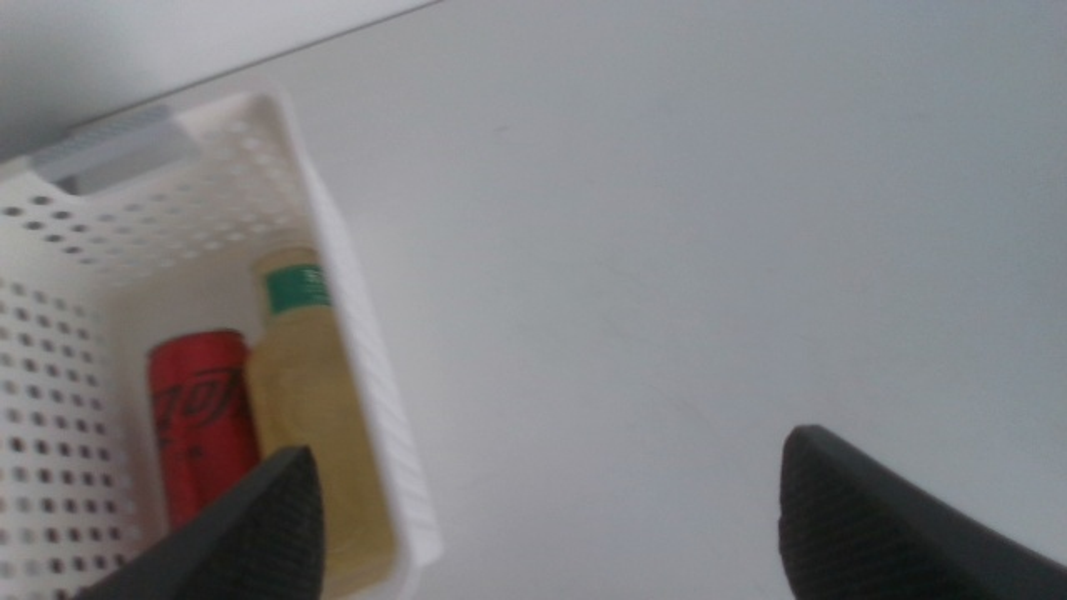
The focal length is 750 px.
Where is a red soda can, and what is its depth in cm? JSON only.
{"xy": [205, 424], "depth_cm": 39.1}
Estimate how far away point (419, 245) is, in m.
0.51
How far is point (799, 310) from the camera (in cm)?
46.2
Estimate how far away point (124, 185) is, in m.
0.40
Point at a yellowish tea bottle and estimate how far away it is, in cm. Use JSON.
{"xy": [309, 415], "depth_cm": 37.7}
